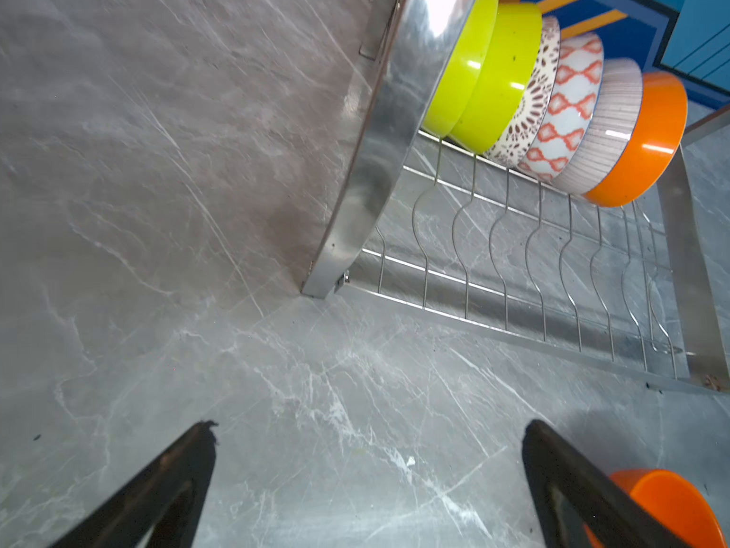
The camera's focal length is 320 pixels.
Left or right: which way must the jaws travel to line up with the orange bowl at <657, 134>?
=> right
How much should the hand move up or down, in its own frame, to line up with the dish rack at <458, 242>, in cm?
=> 4.5 down
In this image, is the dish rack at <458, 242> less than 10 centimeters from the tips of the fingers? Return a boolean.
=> False
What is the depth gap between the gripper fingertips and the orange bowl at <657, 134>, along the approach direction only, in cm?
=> 20.7
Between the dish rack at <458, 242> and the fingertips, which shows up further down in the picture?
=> The fingertips
